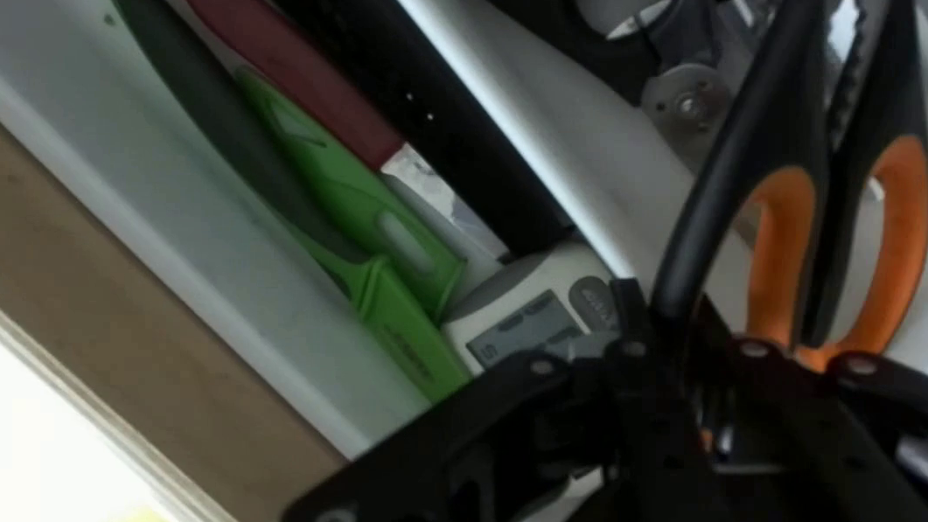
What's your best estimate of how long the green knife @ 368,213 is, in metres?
roughly 0.088 m
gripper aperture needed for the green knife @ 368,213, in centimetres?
roughly 1.9 cm
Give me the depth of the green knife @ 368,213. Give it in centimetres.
roughly 20.4 cm
